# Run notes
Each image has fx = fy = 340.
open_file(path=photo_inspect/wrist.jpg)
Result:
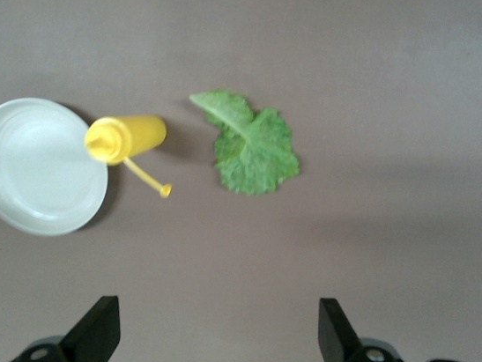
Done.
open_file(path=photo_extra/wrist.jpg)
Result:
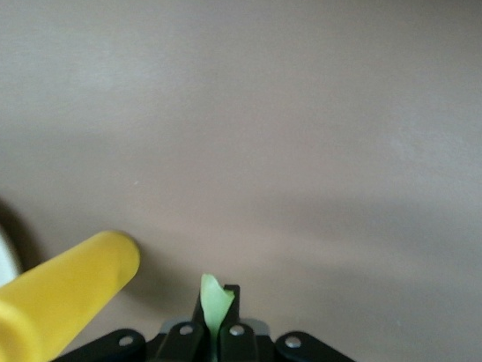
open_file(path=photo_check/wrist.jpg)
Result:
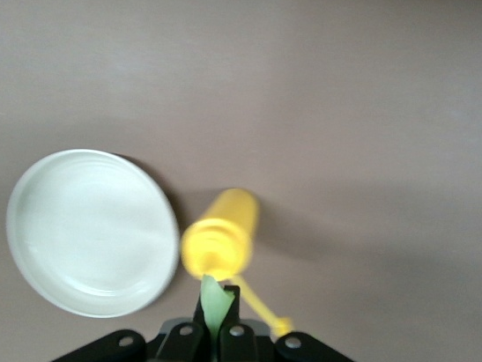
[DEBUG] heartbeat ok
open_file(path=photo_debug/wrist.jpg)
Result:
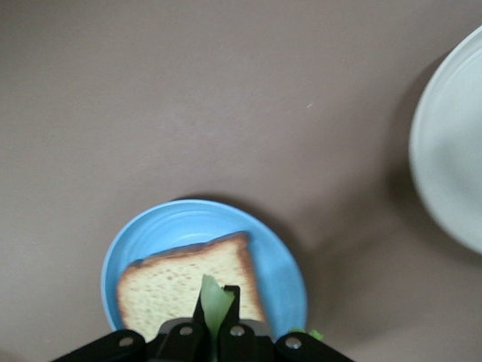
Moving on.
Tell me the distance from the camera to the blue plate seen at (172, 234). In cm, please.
about 32.7 cm
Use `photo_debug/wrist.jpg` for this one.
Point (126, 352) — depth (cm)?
about 10.5 cm
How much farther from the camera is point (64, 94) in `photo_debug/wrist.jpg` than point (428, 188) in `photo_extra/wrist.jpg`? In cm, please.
7.9 cm
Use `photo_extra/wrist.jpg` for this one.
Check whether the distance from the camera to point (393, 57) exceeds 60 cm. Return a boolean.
false
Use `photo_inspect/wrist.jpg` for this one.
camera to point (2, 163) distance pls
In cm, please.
about 50.0 cm
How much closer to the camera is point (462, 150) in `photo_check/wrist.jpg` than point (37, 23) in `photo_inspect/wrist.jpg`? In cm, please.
11.6 cm
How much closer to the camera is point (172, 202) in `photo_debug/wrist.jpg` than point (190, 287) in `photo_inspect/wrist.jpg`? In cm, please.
22.9 cm
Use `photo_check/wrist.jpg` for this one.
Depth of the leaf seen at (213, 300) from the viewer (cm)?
about 14.0 cm
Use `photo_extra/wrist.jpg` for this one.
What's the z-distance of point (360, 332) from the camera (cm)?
about 27.0 cm
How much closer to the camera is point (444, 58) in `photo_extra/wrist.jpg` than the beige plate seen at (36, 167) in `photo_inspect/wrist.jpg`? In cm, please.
25.8 cm
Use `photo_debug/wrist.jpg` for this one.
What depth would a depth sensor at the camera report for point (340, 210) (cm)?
about 30.7 cm
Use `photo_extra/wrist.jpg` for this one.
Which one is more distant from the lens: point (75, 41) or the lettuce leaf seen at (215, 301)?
point (75, 41)
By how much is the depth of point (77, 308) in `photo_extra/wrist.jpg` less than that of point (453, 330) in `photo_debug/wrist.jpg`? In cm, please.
12.1 cm
